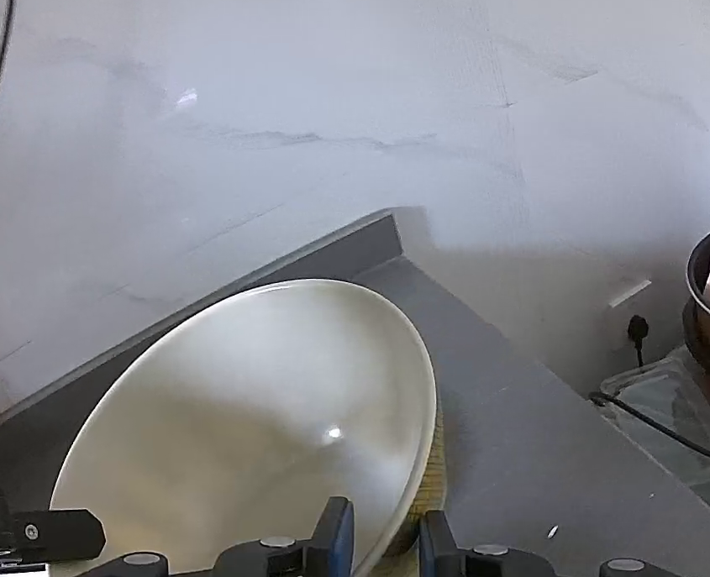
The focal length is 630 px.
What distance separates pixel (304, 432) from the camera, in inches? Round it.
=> It's about 9 inches away.
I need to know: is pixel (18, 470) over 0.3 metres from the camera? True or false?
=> true
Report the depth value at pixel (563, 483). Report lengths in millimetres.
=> About 343 millimetres.
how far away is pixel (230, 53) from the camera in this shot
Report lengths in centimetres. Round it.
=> 49 centimetres, roughly.
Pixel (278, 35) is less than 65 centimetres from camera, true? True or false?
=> true
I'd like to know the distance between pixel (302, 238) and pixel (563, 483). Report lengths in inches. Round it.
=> That's roughly 13 inches.
